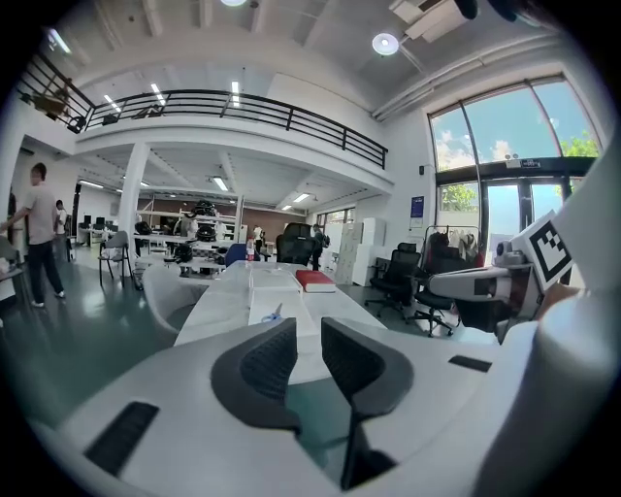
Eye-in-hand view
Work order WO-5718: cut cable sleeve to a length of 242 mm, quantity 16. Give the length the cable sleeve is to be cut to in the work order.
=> 242 mm
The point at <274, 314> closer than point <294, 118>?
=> yes
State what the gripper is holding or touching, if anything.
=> Nothing; its jaws are empty.
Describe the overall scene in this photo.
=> This is a wide, fisheye view of a bright, open workspace with white walls, a green floor and an upper level edged by a dark railing. A long white table stretches away from the dark gripper jaws in the foreground, with office chairs around the room. A few people are in the background, and tall windows on the right show blue sky and trees.
